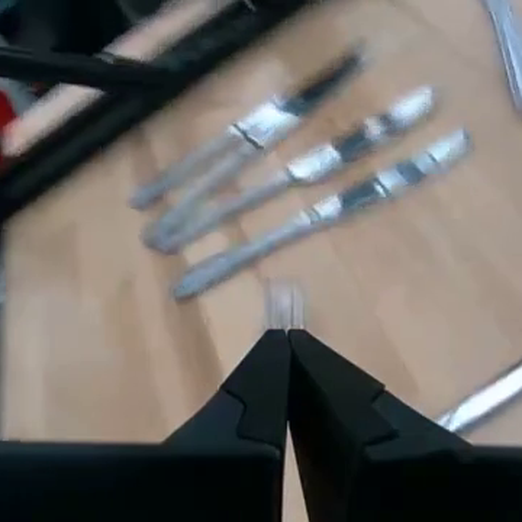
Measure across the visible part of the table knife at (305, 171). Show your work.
Real size ≈ 21.7 cm
Edges: (166, 251), (433, 99)
Apparent size = √((433 − 166)² + (251 − 99)²) = 307 px
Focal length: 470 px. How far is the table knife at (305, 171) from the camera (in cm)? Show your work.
Depth = focal length × real size / apparent size = 470 × 21.7 / 307 = 33.2 cm
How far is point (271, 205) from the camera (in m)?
0.335
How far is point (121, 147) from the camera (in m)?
0.476
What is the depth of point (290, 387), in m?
0.083
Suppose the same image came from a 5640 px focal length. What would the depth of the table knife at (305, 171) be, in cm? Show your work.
Depth = focal length × real size / apparent size = 5640 × 21.7 / 307 = 398.7 cm
